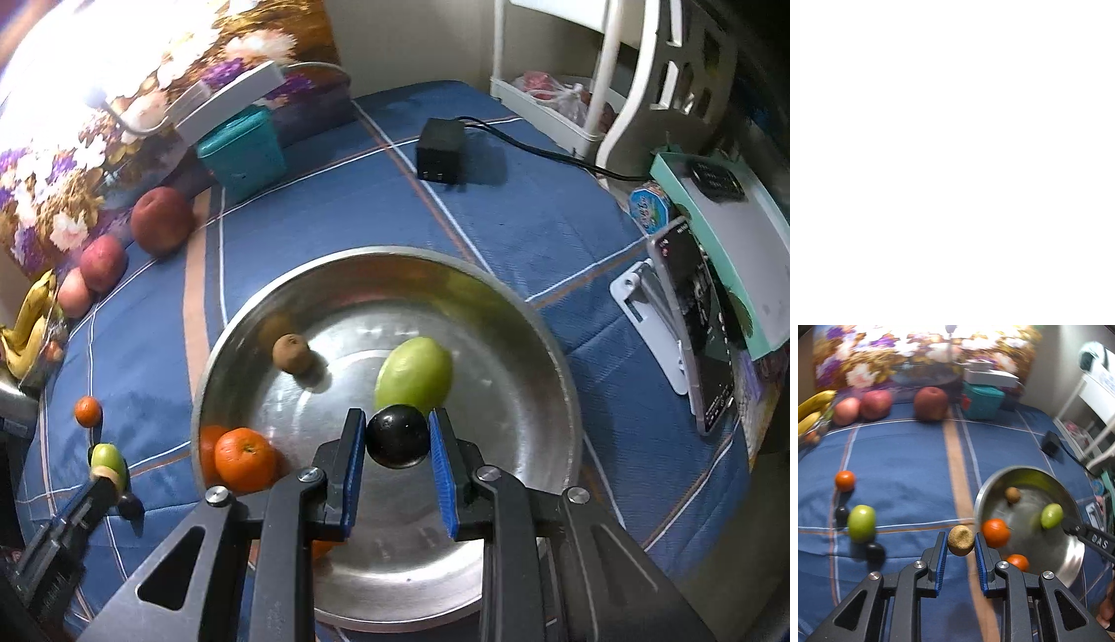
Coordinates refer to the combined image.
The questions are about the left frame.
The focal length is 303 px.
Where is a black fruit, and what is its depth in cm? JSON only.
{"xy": [397, 436], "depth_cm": 11.2}
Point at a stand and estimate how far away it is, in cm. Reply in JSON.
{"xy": [631, 294], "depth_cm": 19.1}
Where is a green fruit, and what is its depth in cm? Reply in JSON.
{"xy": [415, 379], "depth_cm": 15.5}
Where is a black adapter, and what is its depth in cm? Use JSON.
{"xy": [440, 151], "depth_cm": 22.0}
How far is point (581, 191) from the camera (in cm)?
23.8
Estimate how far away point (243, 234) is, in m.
0.254
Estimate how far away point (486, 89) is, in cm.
37.5
